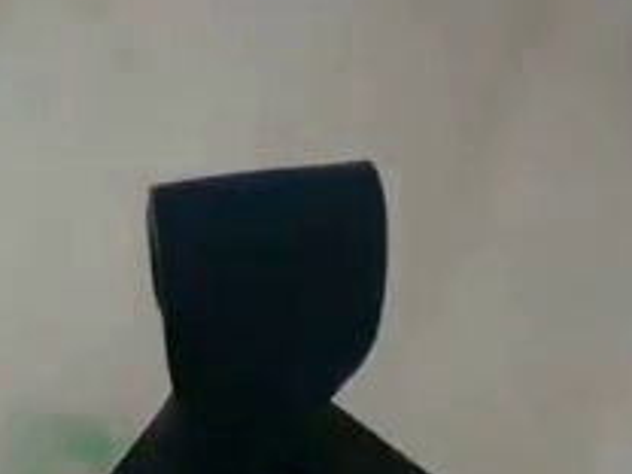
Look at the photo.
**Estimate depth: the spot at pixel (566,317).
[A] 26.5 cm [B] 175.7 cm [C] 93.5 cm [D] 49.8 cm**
A

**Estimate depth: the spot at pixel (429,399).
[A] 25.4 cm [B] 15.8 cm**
A

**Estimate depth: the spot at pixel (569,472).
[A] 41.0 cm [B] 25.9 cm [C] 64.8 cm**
B

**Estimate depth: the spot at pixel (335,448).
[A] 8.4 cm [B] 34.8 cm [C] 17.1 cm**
A

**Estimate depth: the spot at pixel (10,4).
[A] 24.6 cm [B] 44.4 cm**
A

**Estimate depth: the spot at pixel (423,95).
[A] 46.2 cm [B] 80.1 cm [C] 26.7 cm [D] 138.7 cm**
C

